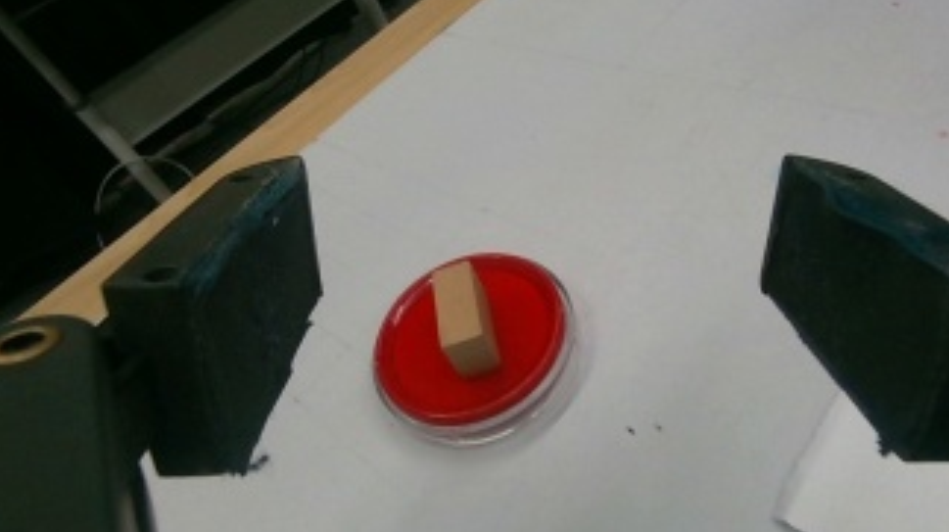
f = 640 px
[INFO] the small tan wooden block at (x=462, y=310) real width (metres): 0.017
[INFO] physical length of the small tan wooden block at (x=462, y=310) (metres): 0.039
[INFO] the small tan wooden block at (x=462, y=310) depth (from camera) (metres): 0.221
